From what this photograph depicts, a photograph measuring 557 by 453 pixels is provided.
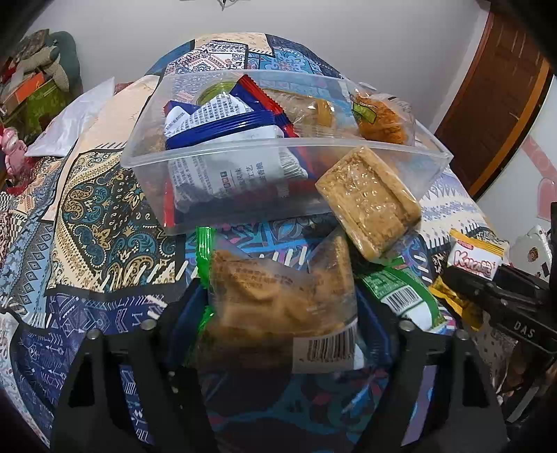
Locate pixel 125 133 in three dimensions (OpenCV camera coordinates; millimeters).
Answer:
(-206, -123, 214)

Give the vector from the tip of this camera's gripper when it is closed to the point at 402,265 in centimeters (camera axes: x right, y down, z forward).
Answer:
(9.5, -0.4, 1.2)

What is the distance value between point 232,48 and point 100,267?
1.607ft

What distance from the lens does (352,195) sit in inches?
3.86

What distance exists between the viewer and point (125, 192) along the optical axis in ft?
0.52

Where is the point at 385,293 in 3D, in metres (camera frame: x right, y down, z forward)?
(0.064, 0.041, 0.112)

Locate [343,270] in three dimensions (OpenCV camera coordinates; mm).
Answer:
(31, 22, 99)

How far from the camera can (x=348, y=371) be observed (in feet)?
0.31

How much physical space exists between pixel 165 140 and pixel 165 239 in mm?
67

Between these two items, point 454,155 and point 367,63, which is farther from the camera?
point 454,155

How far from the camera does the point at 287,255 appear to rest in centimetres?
14.2

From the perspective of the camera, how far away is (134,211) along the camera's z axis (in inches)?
5.68

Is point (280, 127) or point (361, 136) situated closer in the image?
point (280, 127)

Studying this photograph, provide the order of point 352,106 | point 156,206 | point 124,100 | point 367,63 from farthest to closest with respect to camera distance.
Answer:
point 367,63, point 124,100, point 352,106, point 156,206

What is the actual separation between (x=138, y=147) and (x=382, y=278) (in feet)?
0.54

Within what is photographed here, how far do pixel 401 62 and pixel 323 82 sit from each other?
5.285 ft

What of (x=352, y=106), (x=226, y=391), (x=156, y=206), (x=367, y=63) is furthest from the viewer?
(x=367, y=63)

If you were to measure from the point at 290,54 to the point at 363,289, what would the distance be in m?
0.56

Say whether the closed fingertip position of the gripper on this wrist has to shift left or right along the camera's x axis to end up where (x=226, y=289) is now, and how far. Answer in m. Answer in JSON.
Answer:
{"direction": "left", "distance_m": 0.023}

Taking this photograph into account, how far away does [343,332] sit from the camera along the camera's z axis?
0.272ft

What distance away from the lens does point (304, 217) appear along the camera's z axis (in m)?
0.16

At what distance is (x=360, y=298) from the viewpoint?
3.58 inches

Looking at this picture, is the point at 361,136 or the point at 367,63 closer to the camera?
the point at 361,136

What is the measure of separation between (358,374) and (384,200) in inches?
3.79

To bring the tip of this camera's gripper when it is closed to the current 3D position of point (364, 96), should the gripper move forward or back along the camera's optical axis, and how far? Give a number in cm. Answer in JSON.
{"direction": "forward", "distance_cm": 3.0}

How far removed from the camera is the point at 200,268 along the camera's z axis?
3.82 inches

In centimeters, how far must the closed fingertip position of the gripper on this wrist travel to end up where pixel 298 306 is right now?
4.1
